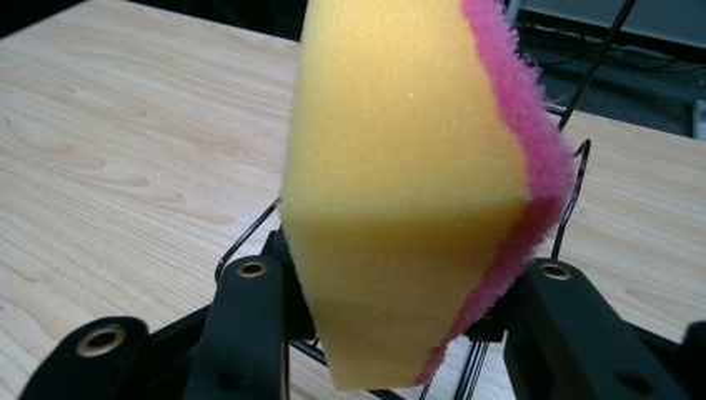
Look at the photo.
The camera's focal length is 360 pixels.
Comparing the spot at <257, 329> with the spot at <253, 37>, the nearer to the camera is the spot at <257, 329>.
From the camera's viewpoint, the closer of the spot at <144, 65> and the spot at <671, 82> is the spot at <144, 65>.
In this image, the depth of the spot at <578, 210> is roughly 258 millimetres.
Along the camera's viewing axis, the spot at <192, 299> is 221 millimetres out.
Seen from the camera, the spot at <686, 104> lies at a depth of 1343 millimetres.
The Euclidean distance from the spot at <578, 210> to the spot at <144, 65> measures 442 millimetres.
